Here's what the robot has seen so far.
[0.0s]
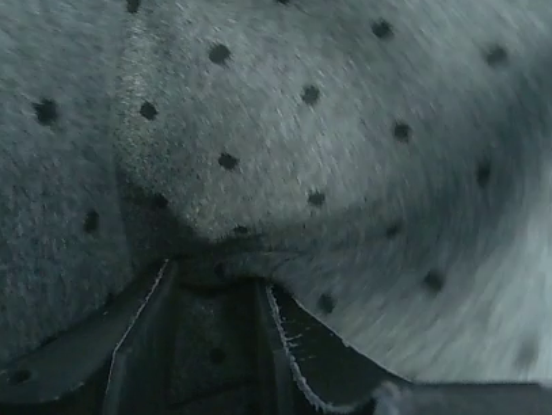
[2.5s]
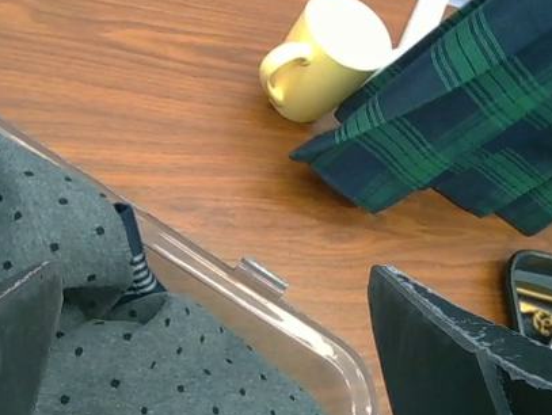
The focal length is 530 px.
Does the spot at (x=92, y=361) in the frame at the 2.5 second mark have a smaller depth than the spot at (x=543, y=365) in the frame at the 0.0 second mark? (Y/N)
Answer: N.
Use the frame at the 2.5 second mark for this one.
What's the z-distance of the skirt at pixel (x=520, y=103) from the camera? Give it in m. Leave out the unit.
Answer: 0.382
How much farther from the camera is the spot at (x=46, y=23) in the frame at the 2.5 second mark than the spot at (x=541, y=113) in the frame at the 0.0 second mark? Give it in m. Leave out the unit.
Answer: 0.300
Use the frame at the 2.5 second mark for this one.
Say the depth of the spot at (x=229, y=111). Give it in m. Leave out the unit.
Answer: 0.481
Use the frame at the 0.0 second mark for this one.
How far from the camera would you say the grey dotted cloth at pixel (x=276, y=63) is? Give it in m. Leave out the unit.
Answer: 0.130
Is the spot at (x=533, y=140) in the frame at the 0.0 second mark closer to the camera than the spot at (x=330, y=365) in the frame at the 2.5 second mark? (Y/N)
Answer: Y.
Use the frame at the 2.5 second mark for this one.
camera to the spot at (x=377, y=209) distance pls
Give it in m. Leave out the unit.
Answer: 0.460
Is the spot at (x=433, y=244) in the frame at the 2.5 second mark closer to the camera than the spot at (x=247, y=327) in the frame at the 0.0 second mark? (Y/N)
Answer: N.
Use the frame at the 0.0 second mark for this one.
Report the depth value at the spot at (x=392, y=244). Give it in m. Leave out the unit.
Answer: 0.138
